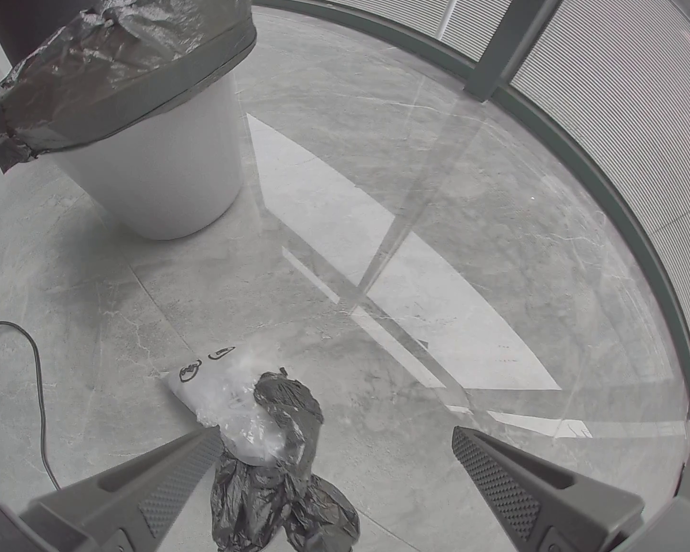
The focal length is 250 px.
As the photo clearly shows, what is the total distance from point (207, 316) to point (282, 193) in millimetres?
186

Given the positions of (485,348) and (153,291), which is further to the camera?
(485,348)

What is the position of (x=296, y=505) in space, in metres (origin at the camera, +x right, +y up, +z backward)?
(-0.031, -0.152, -0.121)

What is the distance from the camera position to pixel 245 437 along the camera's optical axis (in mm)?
134

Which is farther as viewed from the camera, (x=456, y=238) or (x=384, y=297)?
(x=456, y=238)

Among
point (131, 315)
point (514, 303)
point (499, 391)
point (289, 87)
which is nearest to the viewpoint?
point (131, 315)

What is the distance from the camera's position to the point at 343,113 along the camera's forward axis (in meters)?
0.422

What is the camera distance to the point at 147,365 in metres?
0.213

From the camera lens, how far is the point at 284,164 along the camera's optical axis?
0.348m

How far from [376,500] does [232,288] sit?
11.22 inches

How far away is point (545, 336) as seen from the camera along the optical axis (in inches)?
12.22

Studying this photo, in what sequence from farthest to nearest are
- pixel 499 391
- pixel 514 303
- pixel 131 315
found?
1. pixel 514 303
2. pixel 499 391
3. pixel 131 315

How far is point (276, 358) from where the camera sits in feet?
0.796

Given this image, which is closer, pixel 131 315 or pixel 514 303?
pixel 131 315

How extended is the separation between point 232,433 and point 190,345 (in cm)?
13.5

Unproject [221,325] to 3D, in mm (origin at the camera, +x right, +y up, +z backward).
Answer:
(-135, -51, -246)

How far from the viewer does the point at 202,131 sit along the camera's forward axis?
18.1cm

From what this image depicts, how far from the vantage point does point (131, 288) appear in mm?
242

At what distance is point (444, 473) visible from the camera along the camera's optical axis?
8.59 inches

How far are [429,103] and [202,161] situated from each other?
520 mm

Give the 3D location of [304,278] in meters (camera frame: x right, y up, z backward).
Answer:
(-0.046, -0.003, -0.283)

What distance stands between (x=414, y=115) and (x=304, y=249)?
15.27 inches

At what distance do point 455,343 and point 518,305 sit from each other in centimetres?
13.4
